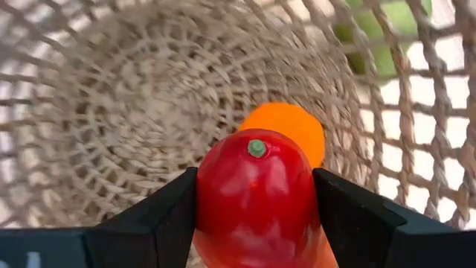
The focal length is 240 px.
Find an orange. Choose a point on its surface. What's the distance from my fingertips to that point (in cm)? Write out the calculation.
Where the fingertips would meet: pixel (259, 176), depth ≈ 10.9 cm
Orange: pixel (286, 124), depth ≈ 19.5 cm
Ahead = object depth − fingertip depth = 19.5 − 10.9 = 8.6 cm
Right of the fingertips ≈ 3.1 cm
Down from the fingertips ≈ -2.7 cm
Total distance = √(ahead² + right² + down²) = √(8.6² + 3.1² + (-2.7)²) = 9.5 cm
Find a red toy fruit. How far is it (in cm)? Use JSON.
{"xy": [255, 197], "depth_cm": 8.1}
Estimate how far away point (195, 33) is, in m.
0.250
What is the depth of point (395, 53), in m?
0.164
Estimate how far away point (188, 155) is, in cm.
24.4
